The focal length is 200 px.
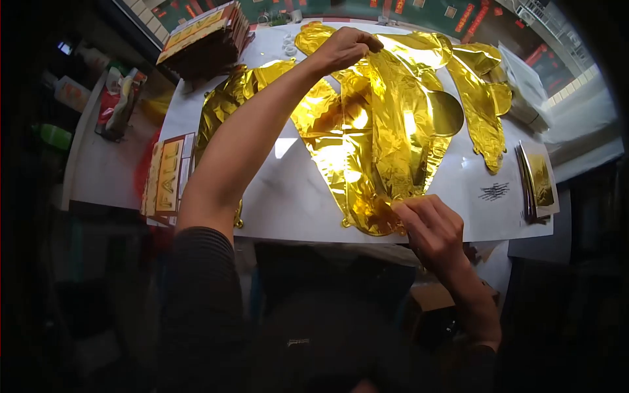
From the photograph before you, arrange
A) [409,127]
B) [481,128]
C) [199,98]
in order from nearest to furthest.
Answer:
[409,127]
[481,128]
[199,98]

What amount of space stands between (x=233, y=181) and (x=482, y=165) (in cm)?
47.8

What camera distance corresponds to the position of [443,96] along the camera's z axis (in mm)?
276

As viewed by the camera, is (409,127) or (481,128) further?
(481,128)

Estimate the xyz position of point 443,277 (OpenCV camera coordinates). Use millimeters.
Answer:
(180, 101, 246)

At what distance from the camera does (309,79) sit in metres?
0.24

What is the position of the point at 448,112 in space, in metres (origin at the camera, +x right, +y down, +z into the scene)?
(0.231, -0.176, 0.282)

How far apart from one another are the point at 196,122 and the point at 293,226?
1.126ft

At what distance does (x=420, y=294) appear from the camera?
2.215 feet

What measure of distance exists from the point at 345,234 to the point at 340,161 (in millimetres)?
130

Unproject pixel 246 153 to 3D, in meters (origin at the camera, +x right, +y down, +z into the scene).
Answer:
(-0.086, -0.064, 0.216)

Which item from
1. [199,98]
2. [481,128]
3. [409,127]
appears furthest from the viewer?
[199,98]

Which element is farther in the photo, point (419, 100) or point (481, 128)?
point (481, 128)

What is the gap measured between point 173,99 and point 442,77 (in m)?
0.75

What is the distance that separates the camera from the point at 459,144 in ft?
1.13

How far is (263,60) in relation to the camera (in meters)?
0.39

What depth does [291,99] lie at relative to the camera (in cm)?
24.2

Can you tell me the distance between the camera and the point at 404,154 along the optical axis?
11.66 inches

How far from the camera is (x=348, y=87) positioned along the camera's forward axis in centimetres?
36.7

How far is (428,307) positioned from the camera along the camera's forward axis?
593 millimetres

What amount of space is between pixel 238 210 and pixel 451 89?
0.57m

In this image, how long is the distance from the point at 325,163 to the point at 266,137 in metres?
0.14
